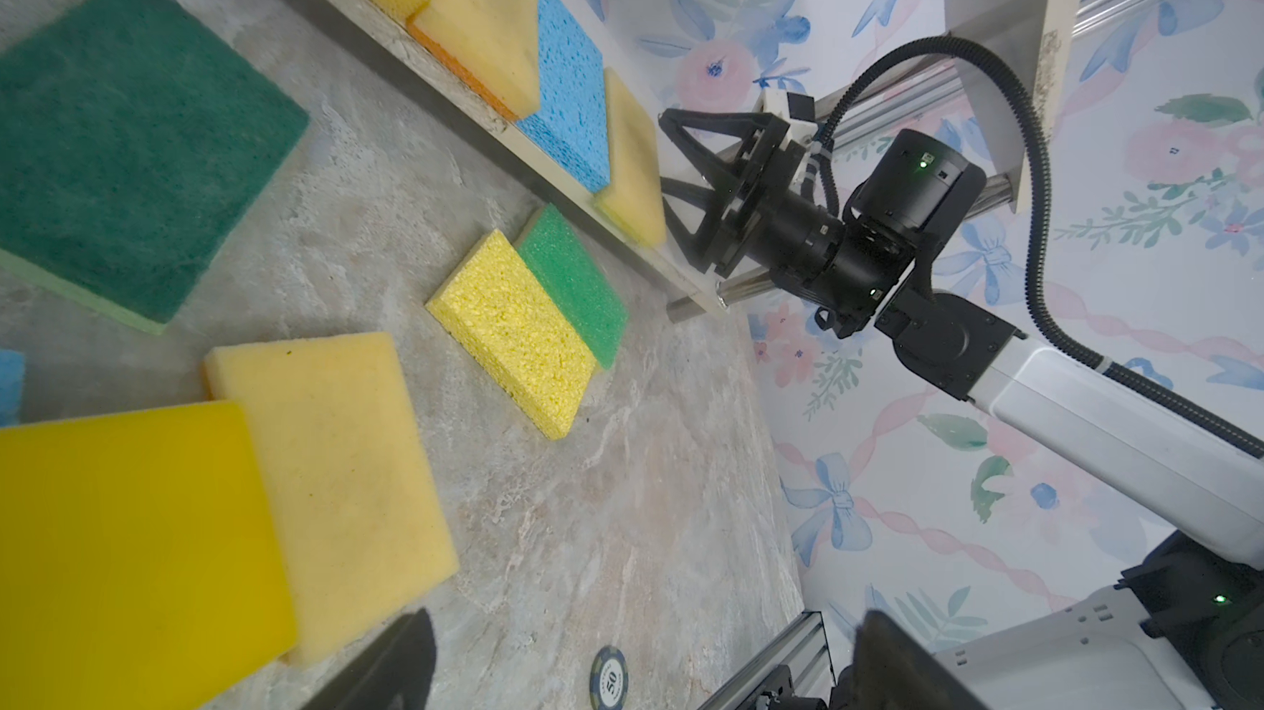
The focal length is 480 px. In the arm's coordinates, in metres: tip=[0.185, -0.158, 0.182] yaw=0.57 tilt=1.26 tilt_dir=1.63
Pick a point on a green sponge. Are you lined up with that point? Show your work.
Green sponge: at (551, 250)
Where the gripper would land if it went straight down: (278, 651)
Error right in the picture ≈ 0.108 m
Error up in the picture ≈ 0.249 m
Picture right, in the arm's axes = (cos(yaw), sin(yaw)) = (cos(0.57), sin(0.57)) = (0.842, 0.540)
Picture up, in the arm's axes = (-sin(yaw), cos(yaw)) = (-0.540, 0.842)
Move = error right × picture right + error up × picture up = 0.108 × (0.842, 0.540) + 0.249 × (-0.540, 0.842) = (-0.044, 0.268) m
New position = tip + move = (0.185, -0.158) + (-0.044, 0.268) = (0.141, 0.110) m
Length of the move = √((-0.044)² + 0.268²) = 0.272 m
Lined up (within 0.02 m)? 0.272 ≥ 0.02, so no
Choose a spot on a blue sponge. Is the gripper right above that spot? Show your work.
Blue sponge: at (566, 127)
Where the gripper would land if it went straight down: (278, 651)
Error right in the picture ≈ 0.053 m
Error up in the picture ≈ 0.275 m
Picture right, in the arm's axes = (cos(yaw), sin(yaw)) = (cos(0.57), sin(0.57)) = (0.842, 0.540)
Picture up, in the arm's axes = (-sin(yaw), cos(yaw)) = (-0.540, 0.842)
Move = error right × picture right + error up × picture up = 0.053 × (0.842, 0.540) + 0.275 × (-0.540, 0.842) = (-0.104, 0.260) m
New position = tip + move = (0.185, -0.158) + (-0.104, 0.260) = (0.081, 0.102) m
Length of the move = √((-0.104)² + 0.260²) = 0.280 m
Lined up (within 0.02 m)? 0.280 ≥ 0.02, so no
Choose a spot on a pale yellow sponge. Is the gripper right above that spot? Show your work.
Pale yellow sponge: at (494, 306)
Where the gripper would land if it went straight down: (278, 651)
Error right in the picture ≈ 0.070 m
Error up in the picture ≈ 0.180 m
Picture right, in the arm's axes = (cos(yaw), sin(yaw)) = (cos(0.57), sin(0.57)) = (0.842, 0.540)
Picture up, in the arm's axes = (-sin(yaw), cos(yaw)) = (-0.540, 0.842)
Move = error right × picture right + error up × picture up = 0.070 × (0.842, 0.540) + 0.180 × (-0.540, 0.842) = (-0.038, 0.189) m
New position = tip + move = (0.185, -0.158) + (-0.038, 0.189) = (0.147, 0.031) m
Length of the move = √((-0.038)² + 0.189²) = 0.193 m
Lined up (within 0.02 m)? 0.193 ≥ 0.02, so no
